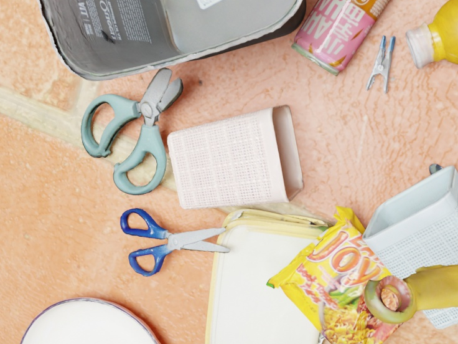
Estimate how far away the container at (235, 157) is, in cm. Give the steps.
Edge pixels: (173, 174), (297, 149)
True size ≈ 12.7 cm
Size in pixels = sqrt((297 - 173)^2 + (174 - 149)^2) = 126 px
Focal length ≈ 570 px
Distance = focal length * true size / size in pixels = 570 * 12.7 / 126 = 57.5 cm
